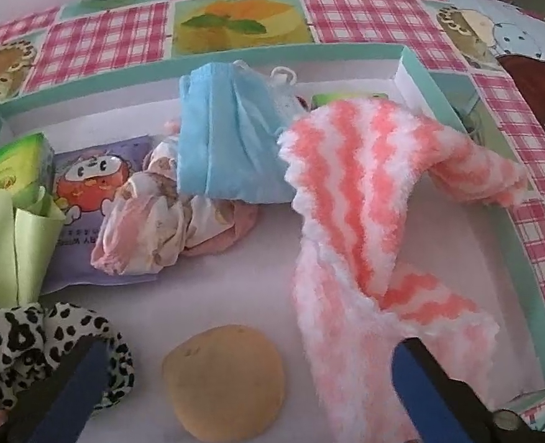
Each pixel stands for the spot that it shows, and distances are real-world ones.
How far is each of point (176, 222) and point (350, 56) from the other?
0.540 ft

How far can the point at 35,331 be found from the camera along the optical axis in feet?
0.36

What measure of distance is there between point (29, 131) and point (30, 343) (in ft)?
0.59

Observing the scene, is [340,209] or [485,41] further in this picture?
[485,41]

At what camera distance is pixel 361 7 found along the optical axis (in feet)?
1.00

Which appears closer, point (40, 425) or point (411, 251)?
point (40, 425)

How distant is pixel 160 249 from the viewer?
15.1 cm

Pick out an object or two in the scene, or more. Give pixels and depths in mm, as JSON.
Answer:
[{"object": "shallow teal-rimmed tray", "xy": [424, 79], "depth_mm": 221}, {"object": "folded light blue cloth", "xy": [220, 141], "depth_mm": 154}, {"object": "green box", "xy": [15, 173], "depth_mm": 175}, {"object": "pink-and-white striped fluffy cloth", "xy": [370, 229], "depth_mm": 129}, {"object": "crumpled pale pink floral garment", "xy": [146, 229], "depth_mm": 150}]

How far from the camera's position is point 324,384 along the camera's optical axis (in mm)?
143

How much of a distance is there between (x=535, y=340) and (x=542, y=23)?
1.353ft

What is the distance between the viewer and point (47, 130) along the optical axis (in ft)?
0.74

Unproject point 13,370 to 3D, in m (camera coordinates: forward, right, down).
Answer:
(0.115, -0.100, 0.058)

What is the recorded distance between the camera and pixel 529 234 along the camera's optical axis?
0.20 meters

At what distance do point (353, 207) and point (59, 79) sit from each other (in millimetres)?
255

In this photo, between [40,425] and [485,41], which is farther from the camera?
[485,41]

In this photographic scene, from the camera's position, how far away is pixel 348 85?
9.69 inches

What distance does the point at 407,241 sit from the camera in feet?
0.62

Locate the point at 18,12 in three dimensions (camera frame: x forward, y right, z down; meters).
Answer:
(0.341, -0.306, -0.263)
